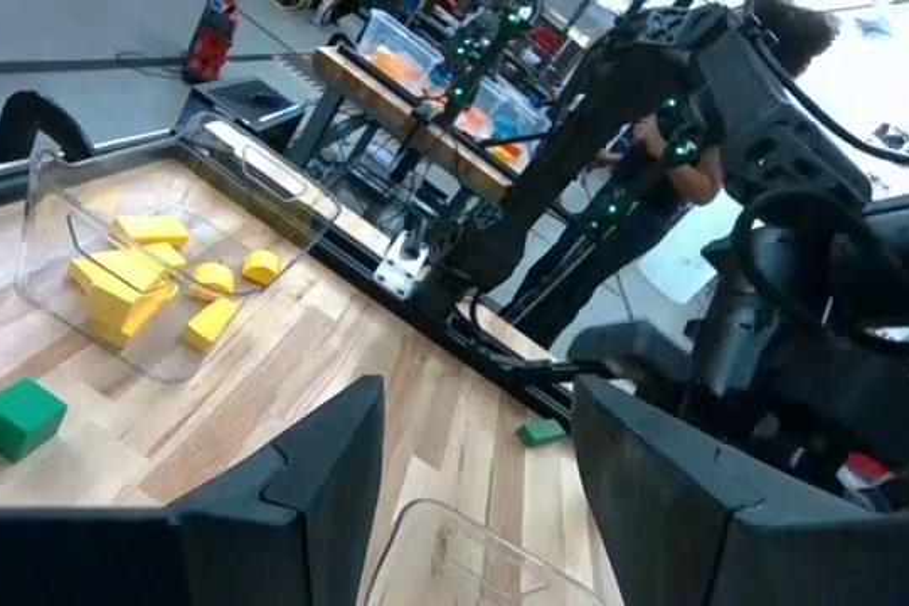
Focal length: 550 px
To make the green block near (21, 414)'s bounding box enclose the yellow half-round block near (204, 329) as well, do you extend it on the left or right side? Right.
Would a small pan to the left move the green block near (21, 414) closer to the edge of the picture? No.
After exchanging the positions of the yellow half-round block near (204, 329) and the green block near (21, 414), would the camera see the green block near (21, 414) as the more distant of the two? Yes.
